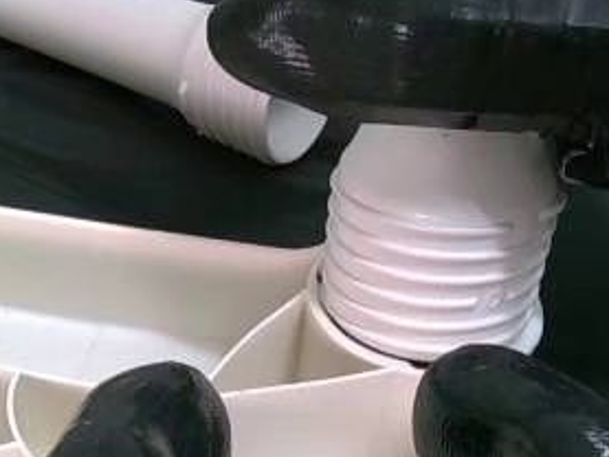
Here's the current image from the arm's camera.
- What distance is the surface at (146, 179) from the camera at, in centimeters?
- 27.1 centimeters
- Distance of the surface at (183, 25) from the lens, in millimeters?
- 271 millimeters
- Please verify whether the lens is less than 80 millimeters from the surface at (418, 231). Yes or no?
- no
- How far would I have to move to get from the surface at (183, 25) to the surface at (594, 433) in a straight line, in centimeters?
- 22.2 centimeters
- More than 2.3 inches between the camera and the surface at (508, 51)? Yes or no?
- yes
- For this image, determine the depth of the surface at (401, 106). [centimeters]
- 14.3 centimeters
